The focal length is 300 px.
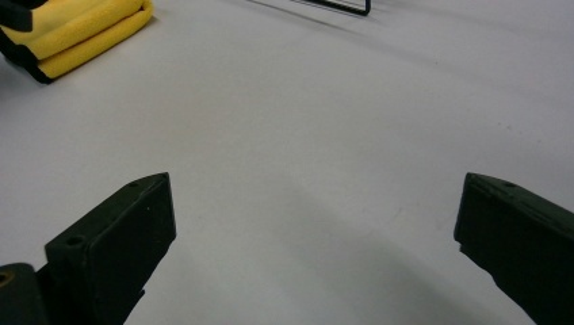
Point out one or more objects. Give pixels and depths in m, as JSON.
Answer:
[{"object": "folded cloth", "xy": [87, 26], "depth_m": 0.305}]

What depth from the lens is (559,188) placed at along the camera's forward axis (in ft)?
0.444

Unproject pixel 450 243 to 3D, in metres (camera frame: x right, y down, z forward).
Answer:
(0.073, 0.036, 0.131)

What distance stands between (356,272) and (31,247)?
19.1 cm

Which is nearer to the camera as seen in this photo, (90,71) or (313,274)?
(313,274)

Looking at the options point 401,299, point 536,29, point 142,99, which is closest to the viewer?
point 401,299

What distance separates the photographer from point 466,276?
12.1 cm

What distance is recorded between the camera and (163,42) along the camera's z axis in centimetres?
30.9

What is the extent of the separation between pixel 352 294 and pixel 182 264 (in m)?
0.085

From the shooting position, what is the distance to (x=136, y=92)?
0.851 ft

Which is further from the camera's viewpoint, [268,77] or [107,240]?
[268,77]

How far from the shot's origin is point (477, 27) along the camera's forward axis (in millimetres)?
219

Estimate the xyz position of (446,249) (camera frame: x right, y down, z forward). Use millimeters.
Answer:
(71, 39, 129)

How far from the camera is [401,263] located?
0.425ft

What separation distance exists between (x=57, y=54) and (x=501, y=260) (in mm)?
392

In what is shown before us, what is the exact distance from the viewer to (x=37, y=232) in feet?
0.602

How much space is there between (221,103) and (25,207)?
152 millimetres

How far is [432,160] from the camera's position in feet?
0.518
